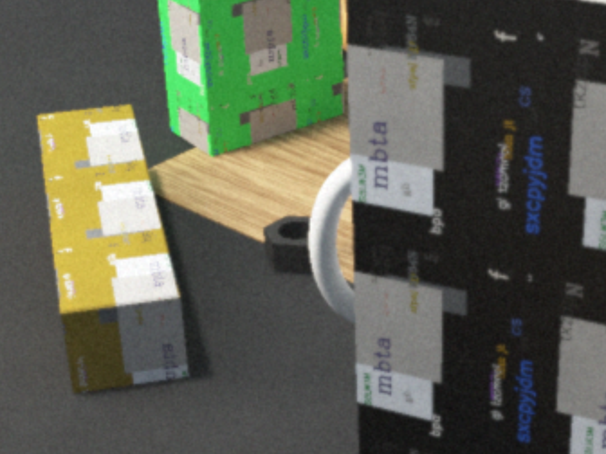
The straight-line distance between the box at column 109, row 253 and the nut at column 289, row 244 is 3.3in.
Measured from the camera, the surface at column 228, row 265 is 25.5in away.
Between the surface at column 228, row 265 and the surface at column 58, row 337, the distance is 3.3in.
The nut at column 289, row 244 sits 24.9in from the camera.
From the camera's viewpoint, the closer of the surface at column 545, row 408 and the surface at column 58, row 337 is the surface at column 545, row 408.
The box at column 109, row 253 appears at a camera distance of 23.1in.
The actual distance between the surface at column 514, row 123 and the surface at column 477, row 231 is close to 1.5in.
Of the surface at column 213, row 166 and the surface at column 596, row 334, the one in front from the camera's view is the surface at column 596, row 334.
